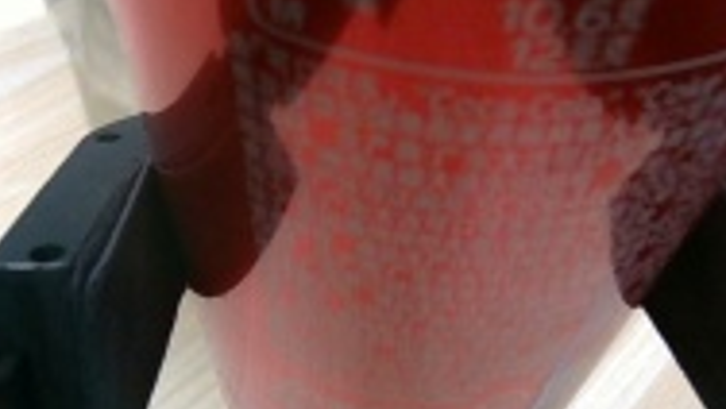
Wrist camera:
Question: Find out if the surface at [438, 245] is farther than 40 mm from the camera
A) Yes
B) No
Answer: A) Yes

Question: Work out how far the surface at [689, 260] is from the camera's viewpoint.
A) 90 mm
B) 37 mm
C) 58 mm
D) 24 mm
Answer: A) 90 mm

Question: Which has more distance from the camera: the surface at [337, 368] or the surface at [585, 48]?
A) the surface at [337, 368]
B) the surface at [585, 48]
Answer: A) the surface at [337, 368]

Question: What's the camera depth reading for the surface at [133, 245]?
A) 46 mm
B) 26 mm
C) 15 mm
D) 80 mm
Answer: D) 80 mm

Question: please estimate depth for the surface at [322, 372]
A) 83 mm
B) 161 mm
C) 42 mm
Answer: A) 83 mm

